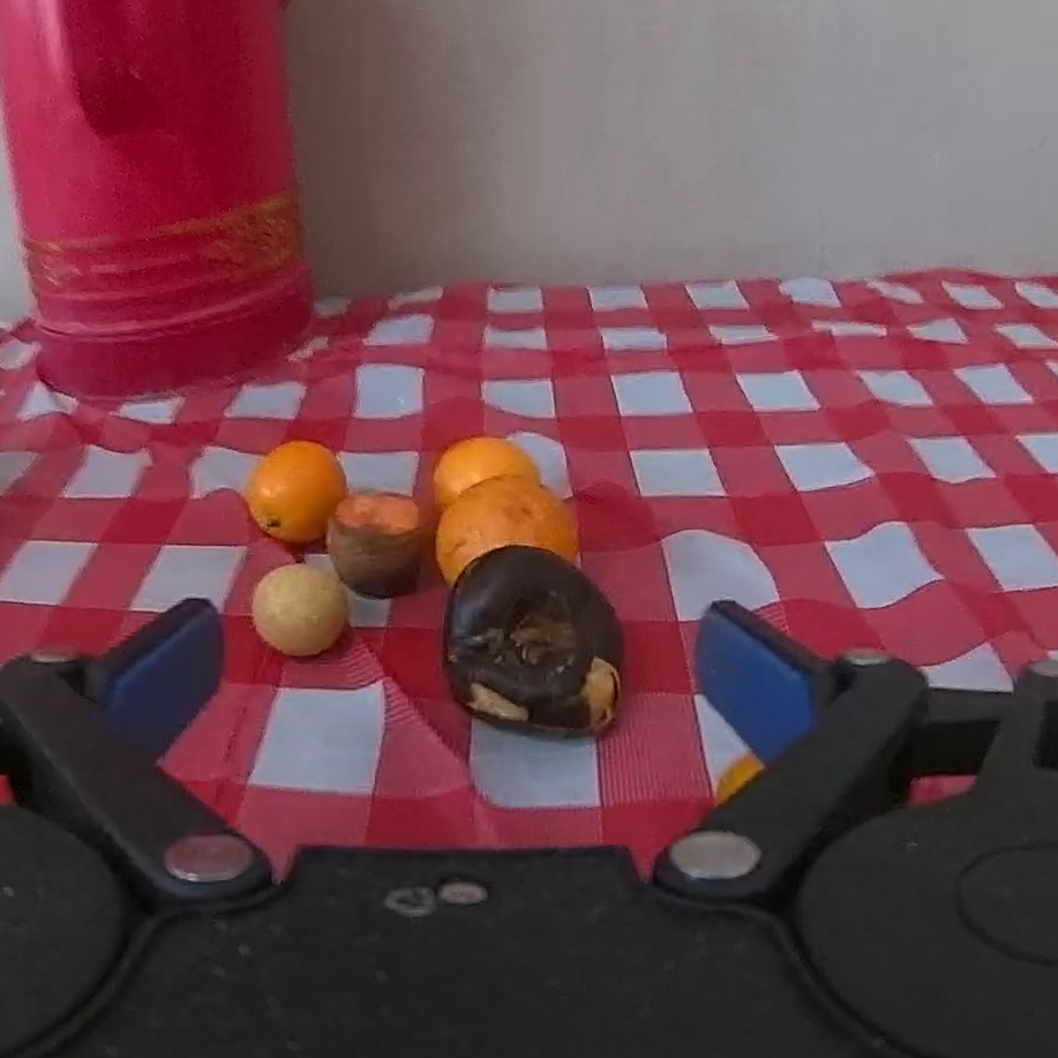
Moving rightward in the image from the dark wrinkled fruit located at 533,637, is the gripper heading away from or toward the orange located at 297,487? away from
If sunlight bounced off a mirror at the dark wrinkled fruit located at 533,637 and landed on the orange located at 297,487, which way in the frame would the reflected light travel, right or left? left
